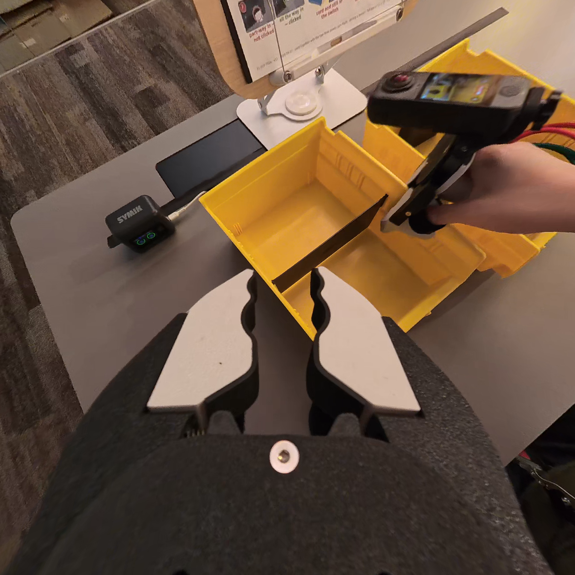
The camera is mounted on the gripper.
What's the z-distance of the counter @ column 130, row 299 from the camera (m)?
0.383m
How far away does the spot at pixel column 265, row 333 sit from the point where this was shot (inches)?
14.1in
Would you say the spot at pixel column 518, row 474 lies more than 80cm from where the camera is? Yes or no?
no
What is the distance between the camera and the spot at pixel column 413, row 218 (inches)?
11.0in
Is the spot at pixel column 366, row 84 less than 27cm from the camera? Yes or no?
no
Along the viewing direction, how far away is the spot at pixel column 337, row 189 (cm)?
40.0cm
